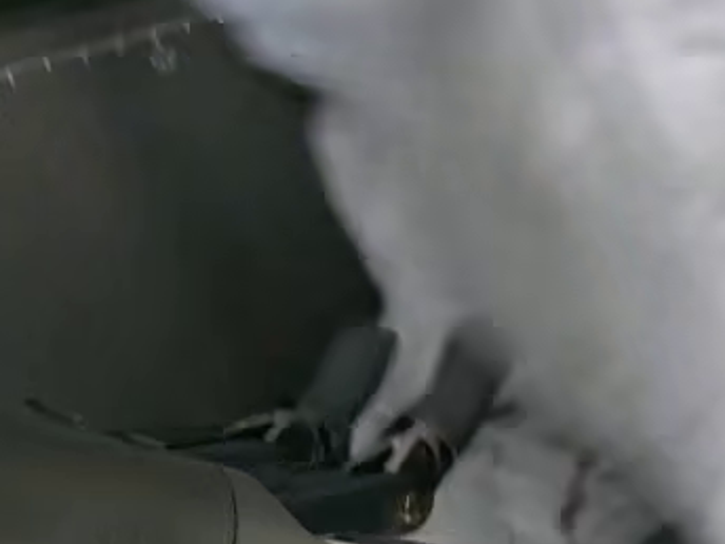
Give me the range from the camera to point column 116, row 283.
Approx. 0.273 metres.
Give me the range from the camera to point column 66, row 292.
Approx. 0.268 metres.
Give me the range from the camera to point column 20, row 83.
Approx. 0.268 metres.
